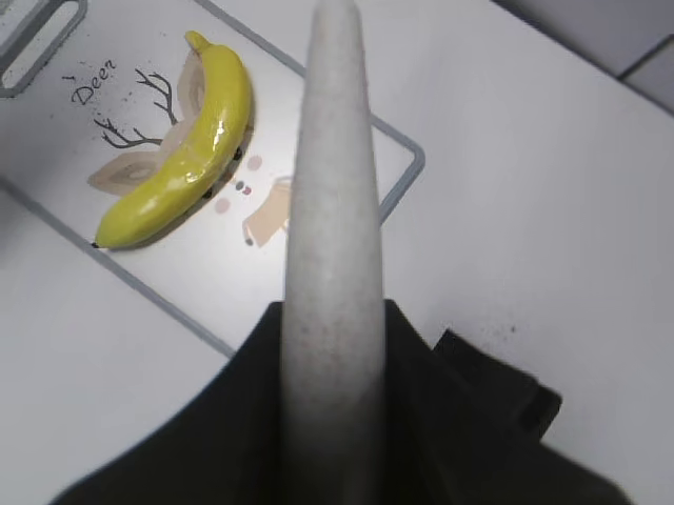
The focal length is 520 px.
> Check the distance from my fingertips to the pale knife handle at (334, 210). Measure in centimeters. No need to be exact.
4
